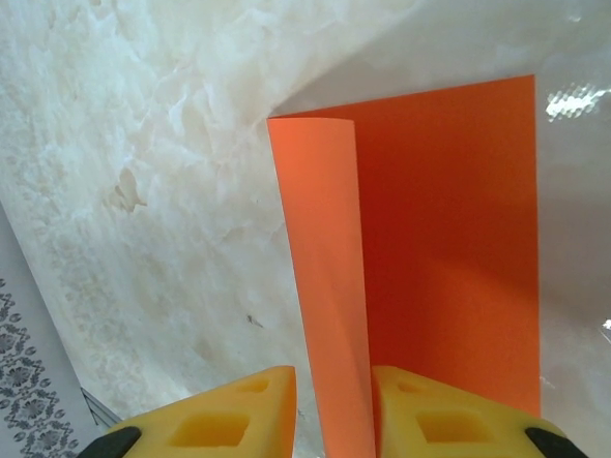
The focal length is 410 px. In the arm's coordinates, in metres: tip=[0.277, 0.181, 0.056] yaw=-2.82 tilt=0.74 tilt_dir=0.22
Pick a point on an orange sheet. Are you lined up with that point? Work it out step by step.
Orange sheet: pixel (415, 262)
Spot straight below the gripper: (424, 311)
Error right in the picture ≈ -0.004 m
Error up in the picture ≈ 0.015 m
Picture right, in the arm's axes = (cos(yaw), sin(yaw)) = (cos(-2.82), sin(-2.82)) = (-0.949, -0.316)
Picture up, in the arm's axes = (-sin(yaw), cos(yaw)) = (0.316, -0.949)
Move = error right × picture right + error up × picture up = -0.004 × (-0.949, -0.316) + 0.015 × (0.316, -0.949) = (0.009, -0.013) m
Target = tip + move = (0.277, 0.181) + (0.009, -0.013) = (0.286, 0.168) m
Length of the move = √(0.009² + (-0.013)²) = 0.016 m
Lined up (within 0.02 m)? 0.016 < 0.02, so yes
